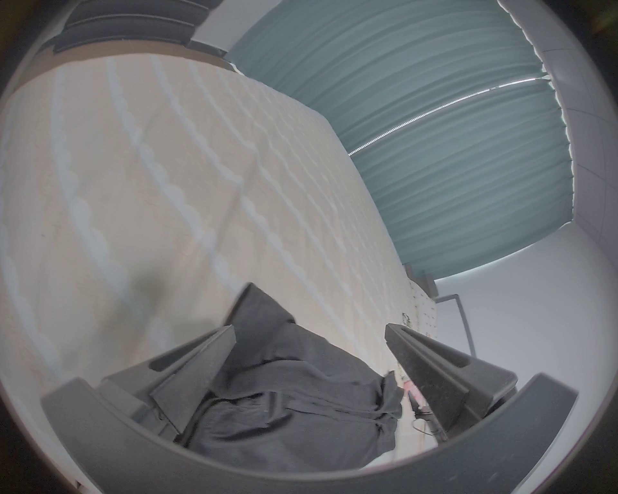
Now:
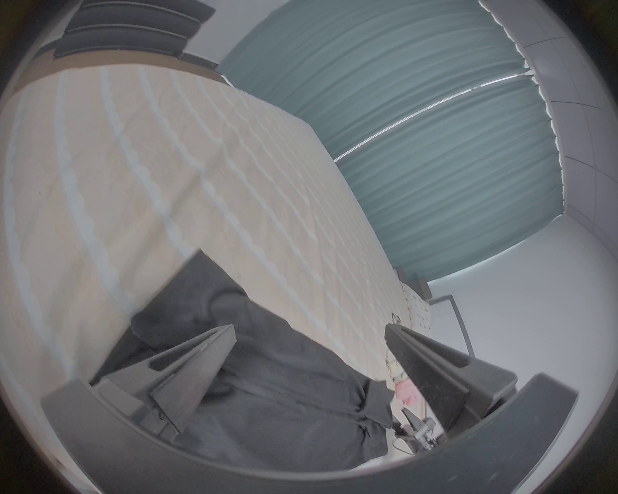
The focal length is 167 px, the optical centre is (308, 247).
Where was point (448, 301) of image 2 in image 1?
[454, 300]
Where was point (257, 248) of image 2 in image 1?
[299, 268]
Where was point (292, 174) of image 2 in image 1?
[318, 178]
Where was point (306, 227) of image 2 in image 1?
[335, 237]
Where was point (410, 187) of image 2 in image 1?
[424, 185]
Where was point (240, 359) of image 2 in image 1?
[294, 382]
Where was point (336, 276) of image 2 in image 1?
[361, 284]
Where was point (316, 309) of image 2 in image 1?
[347, 321]
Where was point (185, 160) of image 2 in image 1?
[220, 174]
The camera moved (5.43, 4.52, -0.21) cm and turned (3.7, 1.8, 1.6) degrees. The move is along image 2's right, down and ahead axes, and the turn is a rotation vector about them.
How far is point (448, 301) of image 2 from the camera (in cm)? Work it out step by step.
Same point in image 1: (454, 300)
Lens distortion: too large to triangulate
Depth by eye ~ 139.9 cm
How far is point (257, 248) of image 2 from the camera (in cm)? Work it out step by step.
Same point in image 1: (299, 268)
Lens distortion: small
With the camera's turn undone = (299, 268) rotated by (-3.7, -1.8, -1.6) degrees = (294, 279)
Shift in x = 294 - 257 = 37 px
Pixels from centre = 294 - 308 = -14 px
Depth = (focal length * move right - pixels from centre * move ahead) / shift = (167 * 5.43 - (-14) * (-0.21)) / 37 = (906.81 - 2.94) / 37 = 903.87 / 37 = 24.4 cm
